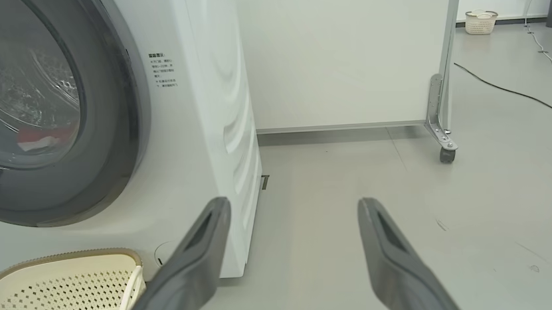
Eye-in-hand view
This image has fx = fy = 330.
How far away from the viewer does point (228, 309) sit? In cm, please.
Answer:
About 60.1 cm.
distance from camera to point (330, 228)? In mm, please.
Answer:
789 mm.
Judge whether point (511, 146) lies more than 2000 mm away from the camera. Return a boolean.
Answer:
False
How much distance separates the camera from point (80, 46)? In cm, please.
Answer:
42.4 cm.
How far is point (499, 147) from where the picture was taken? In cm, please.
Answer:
It's roughly 105.8 cm from the lens.
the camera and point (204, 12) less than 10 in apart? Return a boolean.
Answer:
False
